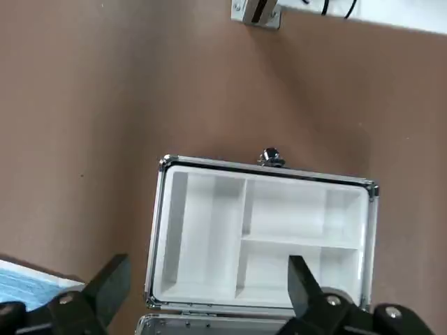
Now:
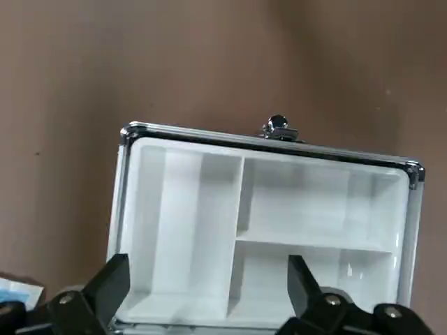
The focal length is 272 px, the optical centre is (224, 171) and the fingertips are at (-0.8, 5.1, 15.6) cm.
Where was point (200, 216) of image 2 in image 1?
[213, 222]
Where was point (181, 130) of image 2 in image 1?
[202, 161]
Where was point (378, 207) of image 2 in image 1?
[346, 215]
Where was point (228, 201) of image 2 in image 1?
[234, 211]
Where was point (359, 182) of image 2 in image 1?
[332, 196]
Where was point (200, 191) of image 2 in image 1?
[214, 204]
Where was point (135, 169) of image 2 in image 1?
[168, 188]
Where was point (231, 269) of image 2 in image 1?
[238, 262]
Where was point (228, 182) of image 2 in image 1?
[235, 197]
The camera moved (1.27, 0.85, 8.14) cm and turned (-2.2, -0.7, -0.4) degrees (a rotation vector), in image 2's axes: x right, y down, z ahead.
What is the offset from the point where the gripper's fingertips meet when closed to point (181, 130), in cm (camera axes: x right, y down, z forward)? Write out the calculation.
In image 1: (202, 161)
Lens distortion: small
With the camera's turn undone = (202, 161) rotated by (2.2, 0.7, 0.4) degrees = (205, 150)
Shift in x = 205 - 181 = 24 px
Pixels from centre = 205 - 224 = -19 px
Depth = (focal length × move right - pixels from centre × move ahead) / shift = (272 × 1.27 - (-19) × 8.14) / 24 = (345.44 - (-154.66)) / 24 = 500.1 / 24 = 20.8 cm
Right of the camera = (x - centre x) × depth / focal length = (181 - 224) × 20.8 / 272 = -3.3 cm
Down from the camera = (y - centre y) × depth / focal length = (130 - 171) × 20.8 / 272 = -3.1 cm
From the fingertips = (right, down, depth) - fingertips = (-3.3, -3.1, 20.8) - (-0.8, 5.1, 15.6) = (-2.5, -8.2, 5.2) cm
Between the fingers? no
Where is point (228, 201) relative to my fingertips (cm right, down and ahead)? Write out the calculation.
In image 1: (234, 211)
Lens distortion: small
With the camera's turn undone = (234, 211) rotated by (2.2, 0.7, 0.4) degrees = (237, 200)
Shift in x = 237 - 228 = 9 px, too small to triangulate
Depth by eye ≈ 24.6 cm
Right of the camera = (x - centre x) × depth / focal length = (228 - 224) × 24.6 / 272 = 0.4 cm
Down from the camera = (y - centre y) × depth / focal length = (201 - 171) × 24.6 / 272 = 2.7 cm
From the fingertips = (right, down, depth) - fingertips = (0.4, 2.7, 24.6) - (-0.8, 5.1, 15.6) = (1.2, -2.4, 9.0) cm
Between the fingers? no
